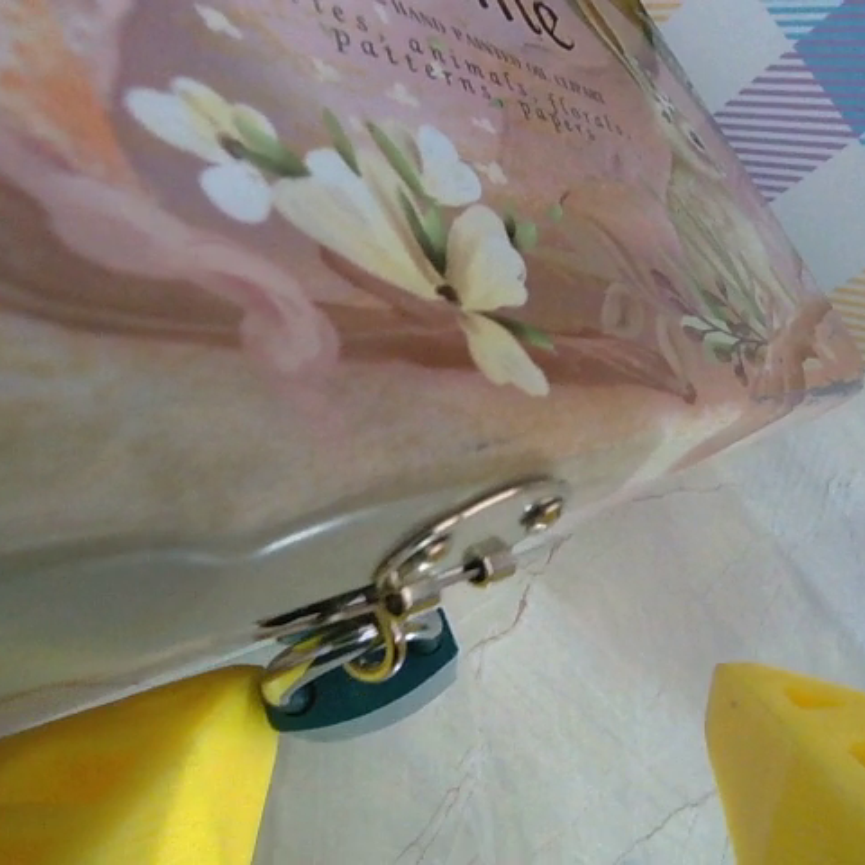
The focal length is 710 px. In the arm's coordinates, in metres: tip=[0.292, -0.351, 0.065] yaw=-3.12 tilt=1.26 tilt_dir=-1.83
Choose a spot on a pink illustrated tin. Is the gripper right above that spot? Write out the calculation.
Pink illustrated tin: pixel (280, 271)
Going straight down, the gripper lands at: (317, 774)
Offset right in the image: about -0.053 m
Offset up in the image: about 0.007 m
Image right, in the arm's axes = (cos(yaw), sin(yaw)) = (cos(-3.12), sin(-3.12)) = (-1.000, -0.022)
Image up, in the arm's axes = (-sin(yaw), cos(yaw)) = (0.022, -1.000)
Move = offset right * image right + offset up * image up = -0.053 * (-1.000, -0.022) + 0.007 * (0.022, -1.000) = (0.053, -0.006) m
New position = tip + move = (0.292, -0.351) + (0.053, -0.006) = (0.345, -0.357) m
Length of the move = sqrt(0.053^2 + (-0.006)^2) = 0.053 m
Lined up (within 0.02 m)? 0.053 >= 0.02, so no
